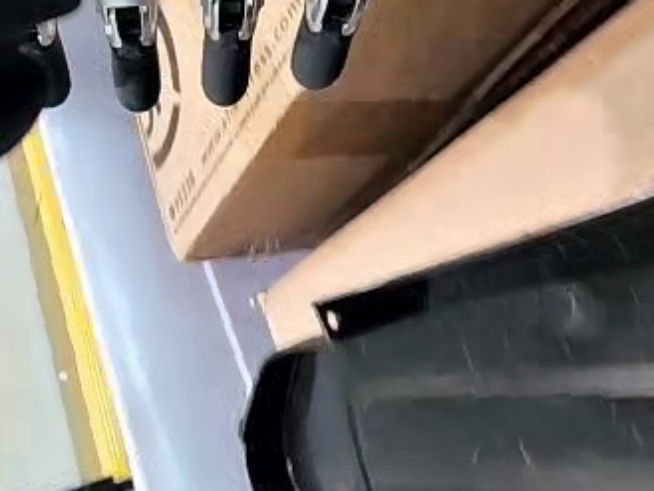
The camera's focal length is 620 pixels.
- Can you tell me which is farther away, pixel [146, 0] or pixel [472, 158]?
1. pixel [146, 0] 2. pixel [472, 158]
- 2
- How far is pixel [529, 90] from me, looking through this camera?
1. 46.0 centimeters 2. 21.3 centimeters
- 2
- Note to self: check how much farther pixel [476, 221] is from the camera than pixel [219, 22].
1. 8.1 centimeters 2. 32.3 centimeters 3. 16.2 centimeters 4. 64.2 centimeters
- 1
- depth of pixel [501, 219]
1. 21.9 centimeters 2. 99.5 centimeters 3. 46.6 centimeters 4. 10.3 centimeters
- 1
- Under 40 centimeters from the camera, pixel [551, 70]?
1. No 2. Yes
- 2
